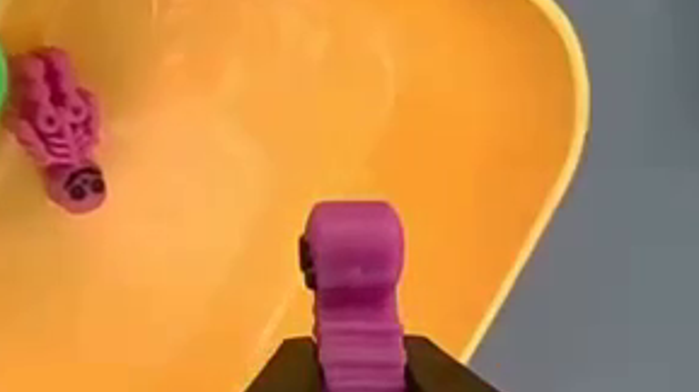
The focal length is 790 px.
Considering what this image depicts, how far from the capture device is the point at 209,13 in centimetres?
17.3

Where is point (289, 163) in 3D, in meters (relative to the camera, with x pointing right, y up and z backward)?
(-0.015, 0.008, -0.191)

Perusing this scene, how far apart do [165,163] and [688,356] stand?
7.66 inches

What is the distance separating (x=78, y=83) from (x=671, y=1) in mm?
156

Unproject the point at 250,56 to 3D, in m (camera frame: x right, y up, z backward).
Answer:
(-0.023, 0.031, -0.180)

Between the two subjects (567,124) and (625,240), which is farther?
(625,240)

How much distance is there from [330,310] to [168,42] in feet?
0.319

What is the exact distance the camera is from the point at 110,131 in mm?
173

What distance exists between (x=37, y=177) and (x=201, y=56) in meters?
0.045

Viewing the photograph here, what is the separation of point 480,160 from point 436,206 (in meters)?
0.014

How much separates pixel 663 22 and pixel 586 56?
0.97 inches

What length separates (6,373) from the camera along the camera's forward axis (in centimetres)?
18.1

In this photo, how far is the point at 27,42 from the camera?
0.516 feet

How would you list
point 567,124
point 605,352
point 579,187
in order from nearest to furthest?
1. point 567,124
2. point 579,187
3. point 605,352

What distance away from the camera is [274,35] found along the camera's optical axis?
0.591ft

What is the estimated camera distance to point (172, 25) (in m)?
0.171

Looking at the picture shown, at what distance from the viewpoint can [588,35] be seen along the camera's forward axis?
0.709 ft

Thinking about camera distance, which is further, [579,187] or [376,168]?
[579,187]

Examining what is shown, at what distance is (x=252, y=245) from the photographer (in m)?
0.195

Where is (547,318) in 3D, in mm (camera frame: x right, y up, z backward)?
(60, -38, -246)

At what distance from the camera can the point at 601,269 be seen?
0.247 m

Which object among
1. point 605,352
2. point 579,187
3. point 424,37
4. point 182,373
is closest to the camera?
point 424,37

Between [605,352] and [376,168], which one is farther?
[605,352]
